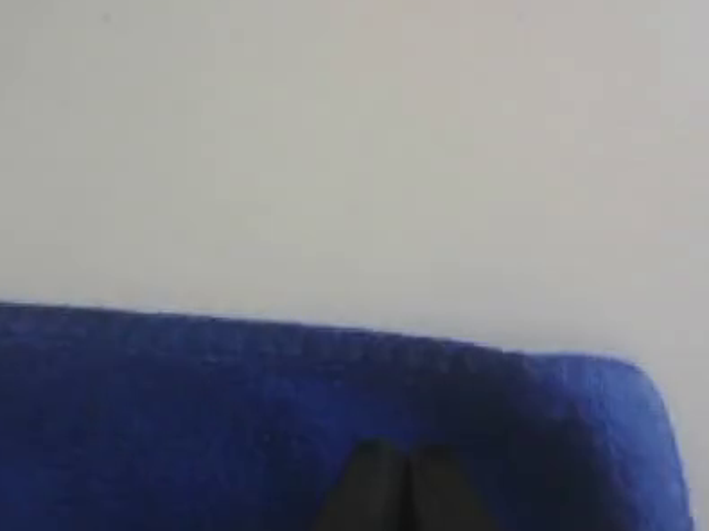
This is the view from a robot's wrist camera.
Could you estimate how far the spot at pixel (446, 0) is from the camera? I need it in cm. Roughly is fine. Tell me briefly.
The depth of the spot at pixel (446, 0) is 14 centimetres.
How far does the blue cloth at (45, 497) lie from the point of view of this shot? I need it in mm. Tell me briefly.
From where the picture was taken, the blue cloth at (45, 497) is about 131 millimetres away.
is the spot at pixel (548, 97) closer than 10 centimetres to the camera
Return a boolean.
false
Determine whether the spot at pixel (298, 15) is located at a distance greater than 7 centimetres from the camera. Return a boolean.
true
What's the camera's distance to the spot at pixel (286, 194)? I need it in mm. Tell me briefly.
The depth of the spot at pixel (286, 194) is 140 millimetres.
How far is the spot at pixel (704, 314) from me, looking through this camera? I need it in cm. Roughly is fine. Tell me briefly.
The spot at pixel (704, 314) lies at roughly 13 centimetres from the camera.
